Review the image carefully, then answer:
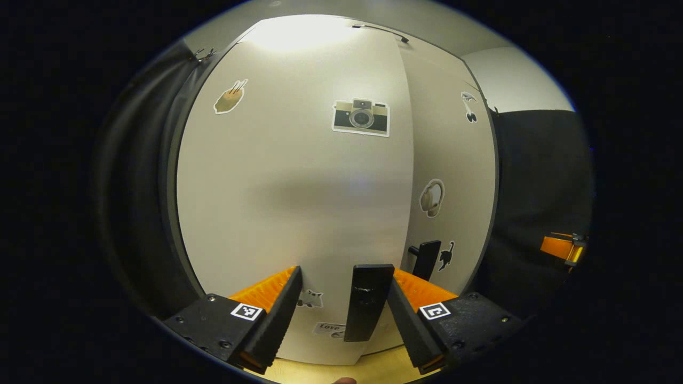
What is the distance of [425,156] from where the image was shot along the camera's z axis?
0.17 metres

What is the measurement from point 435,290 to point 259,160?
16.5cm

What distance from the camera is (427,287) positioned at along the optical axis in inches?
3.55

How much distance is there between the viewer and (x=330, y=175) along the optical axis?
0.400 feet

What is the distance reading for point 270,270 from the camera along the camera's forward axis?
0.12m

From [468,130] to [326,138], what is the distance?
21.3 cm

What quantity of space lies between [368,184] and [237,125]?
12.4 cm

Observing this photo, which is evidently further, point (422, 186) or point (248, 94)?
point (422, 186)

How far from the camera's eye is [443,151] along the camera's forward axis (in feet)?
0.58

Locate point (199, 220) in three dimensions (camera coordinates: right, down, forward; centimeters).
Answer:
(-13.1, 2.6, 11.7)

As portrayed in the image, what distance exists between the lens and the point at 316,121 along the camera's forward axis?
0.388 ft

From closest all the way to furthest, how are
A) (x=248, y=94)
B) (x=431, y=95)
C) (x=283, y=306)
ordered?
(x=283, y=306) < (x=248, y=94) < (x=431, y=95)

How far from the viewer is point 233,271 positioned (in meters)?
0.12

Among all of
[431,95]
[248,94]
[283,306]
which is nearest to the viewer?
[283,306]

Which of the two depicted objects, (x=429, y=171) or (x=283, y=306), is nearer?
(x=283, y=306)

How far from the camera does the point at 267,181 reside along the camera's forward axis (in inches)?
4.68

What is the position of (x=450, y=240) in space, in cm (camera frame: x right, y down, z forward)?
(14.4, 6.8, 18.6)

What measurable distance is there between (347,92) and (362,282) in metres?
0.18

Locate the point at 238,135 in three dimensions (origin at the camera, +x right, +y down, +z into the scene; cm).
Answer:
(-8.5, -5.6, 11.4)

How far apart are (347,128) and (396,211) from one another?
0.08 m

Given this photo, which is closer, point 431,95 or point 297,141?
point 297,141

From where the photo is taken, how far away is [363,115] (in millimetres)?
120

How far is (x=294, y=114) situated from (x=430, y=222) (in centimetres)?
18.9
